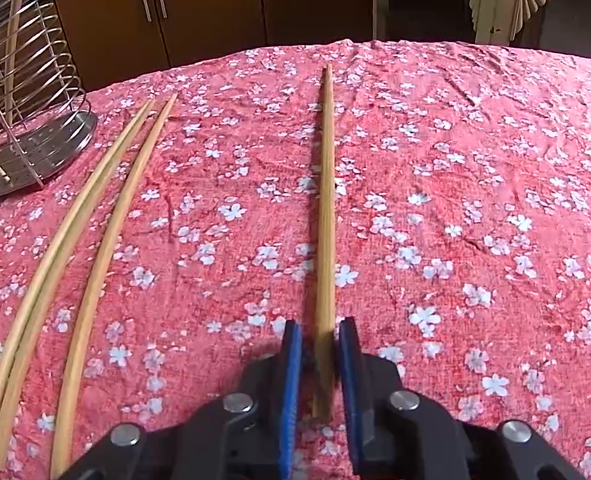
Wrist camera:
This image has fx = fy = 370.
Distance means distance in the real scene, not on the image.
How far is it from pixel (122,72) over to pixel (295,449)?
approx 145.9 cm
ok so pixel (122,72) and pixel (318,105), which one is further away from the camera in this shot
Pixel (122,72) is further.
Depth of pixel (295,449) from the viewer?
Estimated at 10.3 cm.
How much is the distance from pixel (375,180) to pixel (318,105)?
Around 8.6 cm, point to point.
Depth of pixel (210,120) from the viewer?
Looks like 23.5 cm.
Which is nearer in depth, pixel (360,1) or pixel (375,180)?
Pixel (375,180) is closer.
Quick sanity check: pixel (427,186) more than 9 cm out from the camera?
yep
